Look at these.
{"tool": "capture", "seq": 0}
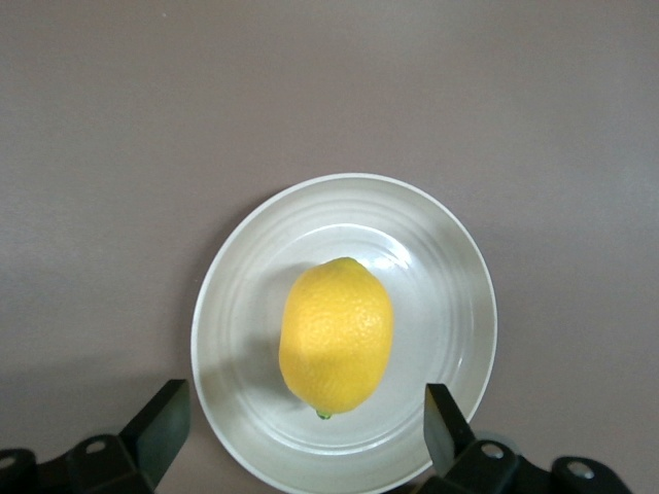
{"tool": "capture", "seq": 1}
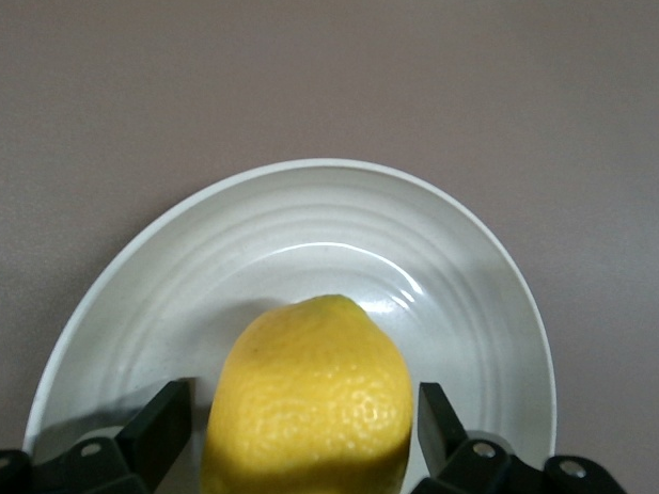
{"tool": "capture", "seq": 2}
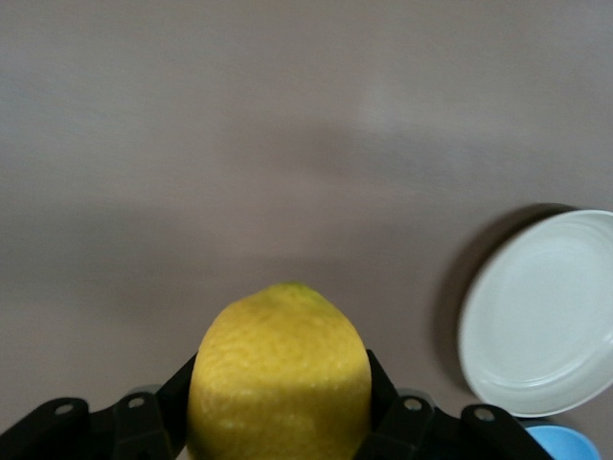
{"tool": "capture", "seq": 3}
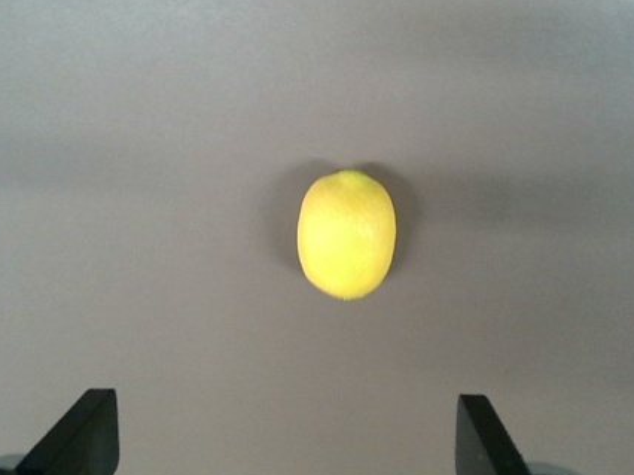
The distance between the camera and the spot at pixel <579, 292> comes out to 412 millimetres.
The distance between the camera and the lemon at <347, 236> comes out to 343 millimetres.
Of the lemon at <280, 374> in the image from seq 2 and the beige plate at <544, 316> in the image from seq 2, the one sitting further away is the beige plate.
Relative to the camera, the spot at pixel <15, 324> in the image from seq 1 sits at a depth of 134 millimetres.
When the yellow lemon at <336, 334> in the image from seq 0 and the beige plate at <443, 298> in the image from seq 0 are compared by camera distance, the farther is the beige plate.
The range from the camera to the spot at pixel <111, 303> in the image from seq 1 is 126 millimetres.
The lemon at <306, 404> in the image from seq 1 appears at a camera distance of 102 millimetres.
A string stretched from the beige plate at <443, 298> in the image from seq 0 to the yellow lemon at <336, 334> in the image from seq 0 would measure 107 millimetres.
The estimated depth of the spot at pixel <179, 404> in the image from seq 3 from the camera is 468 millimetres.
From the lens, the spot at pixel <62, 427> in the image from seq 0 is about 213 millimetres away.
